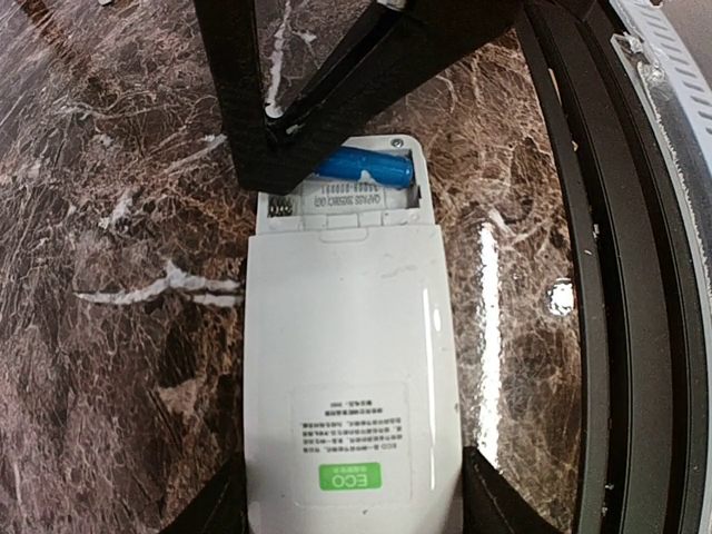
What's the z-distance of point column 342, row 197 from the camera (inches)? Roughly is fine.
4 inches.
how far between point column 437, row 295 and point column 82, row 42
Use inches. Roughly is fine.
11 inches.
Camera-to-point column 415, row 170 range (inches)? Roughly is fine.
4 inches.
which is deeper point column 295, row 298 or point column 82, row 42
Point column 82, row 42.
